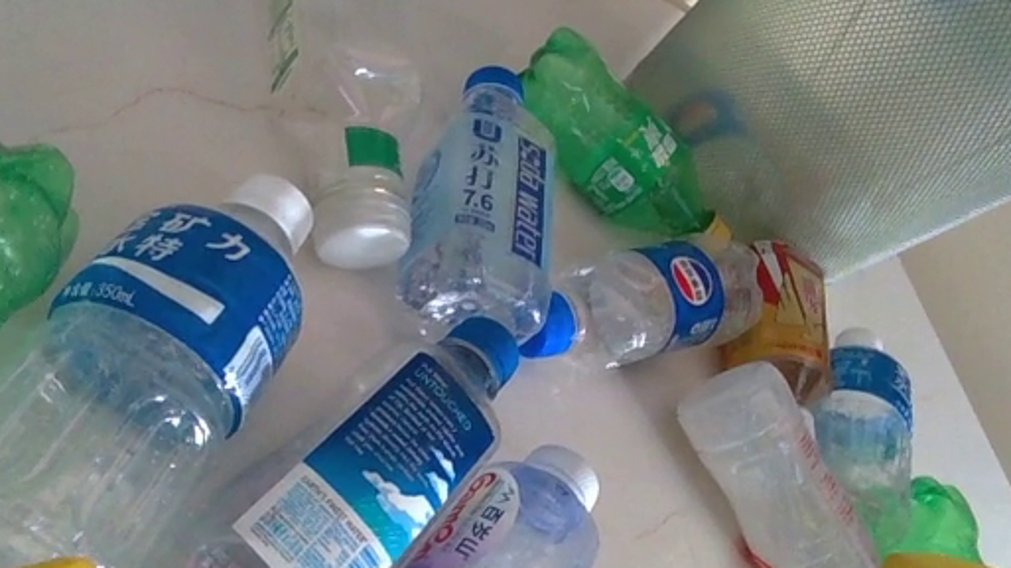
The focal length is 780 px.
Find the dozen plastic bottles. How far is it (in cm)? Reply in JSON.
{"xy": [170, 350], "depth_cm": 20.6}
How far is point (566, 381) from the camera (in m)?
0.381
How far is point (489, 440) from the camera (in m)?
0.264
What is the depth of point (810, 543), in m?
0.363
